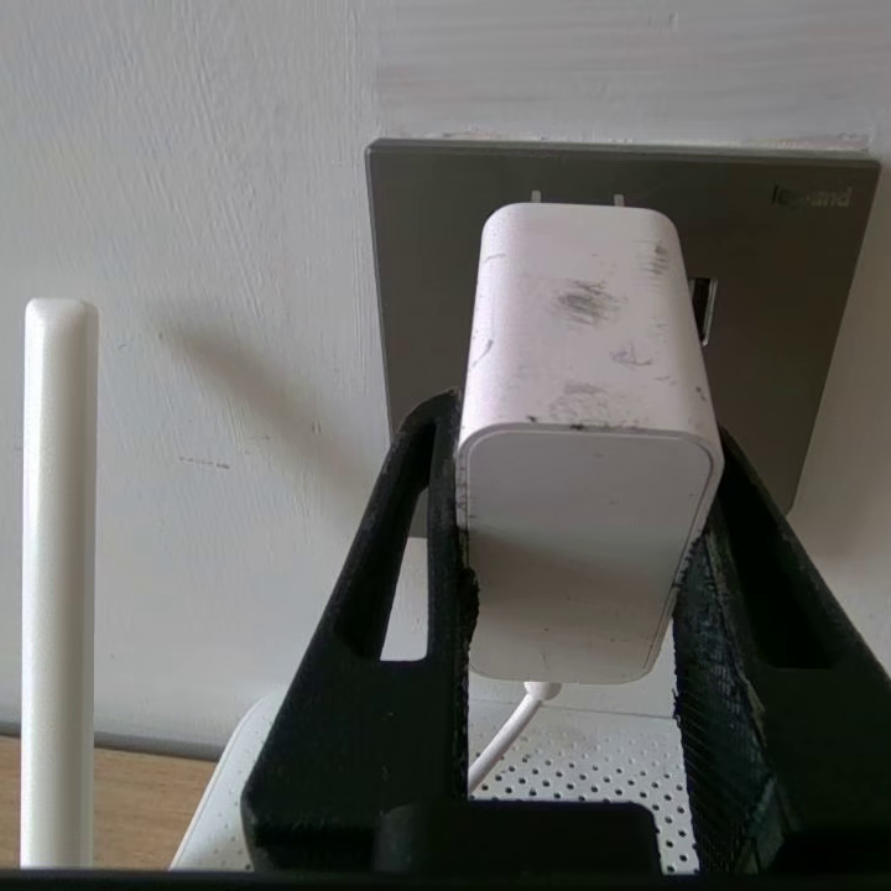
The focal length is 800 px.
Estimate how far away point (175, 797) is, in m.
0.234
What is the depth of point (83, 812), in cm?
16.7
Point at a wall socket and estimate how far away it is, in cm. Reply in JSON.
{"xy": [786, 309], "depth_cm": 13.7}
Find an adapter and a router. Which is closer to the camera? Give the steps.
Adapter: pixel (583, 457), depth ≈ 9.1 cm
Router: pixel (564, 780), depth ≈ 19.9 cm
Depths: 9.1 < 19.9
Answer: adapter
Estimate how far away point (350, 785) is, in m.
0.068
